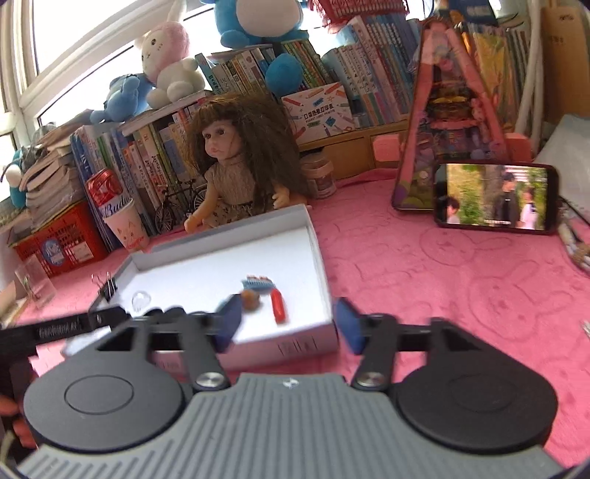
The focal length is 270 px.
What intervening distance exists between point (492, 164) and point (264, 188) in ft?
1.07

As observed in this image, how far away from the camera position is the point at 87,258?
538mm

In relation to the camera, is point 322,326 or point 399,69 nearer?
point 322,326

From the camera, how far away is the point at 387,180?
0.47 meters

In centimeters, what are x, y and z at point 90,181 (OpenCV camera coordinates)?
(-38.9, -10.3, 42.2)

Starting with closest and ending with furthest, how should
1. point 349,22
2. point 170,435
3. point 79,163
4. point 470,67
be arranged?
point 170,435 < point 470,67 < point 349,22 < point 79,163

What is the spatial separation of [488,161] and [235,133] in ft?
1.15

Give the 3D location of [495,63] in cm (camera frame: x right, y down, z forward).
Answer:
(41.4, -34.9, 35.9)

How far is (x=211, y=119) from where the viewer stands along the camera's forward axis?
375 millimetres

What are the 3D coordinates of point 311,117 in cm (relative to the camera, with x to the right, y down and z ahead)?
(3.6, -21.5, 47.1)

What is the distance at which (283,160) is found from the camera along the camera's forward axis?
0.41m

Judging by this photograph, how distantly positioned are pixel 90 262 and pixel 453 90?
782 millimetres

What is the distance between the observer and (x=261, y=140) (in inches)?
15.27

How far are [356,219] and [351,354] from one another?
220mm

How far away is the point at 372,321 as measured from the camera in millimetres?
90

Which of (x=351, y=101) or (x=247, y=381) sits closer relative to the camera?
(x=247, y=381)

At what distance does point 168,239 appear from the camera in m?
0.52

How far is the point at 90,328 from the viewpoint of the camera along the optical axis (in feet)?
0.55

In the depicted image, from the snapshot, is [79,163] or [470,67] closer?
[470,67]

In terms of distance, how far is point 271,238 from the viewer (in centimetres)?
38.5

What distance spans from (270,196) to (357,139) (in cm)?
20.1

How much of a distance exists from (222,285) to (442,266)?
0.804 ft

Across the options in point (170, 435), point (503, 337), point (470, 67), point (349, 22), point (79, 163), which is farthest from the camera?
point (79, 163)
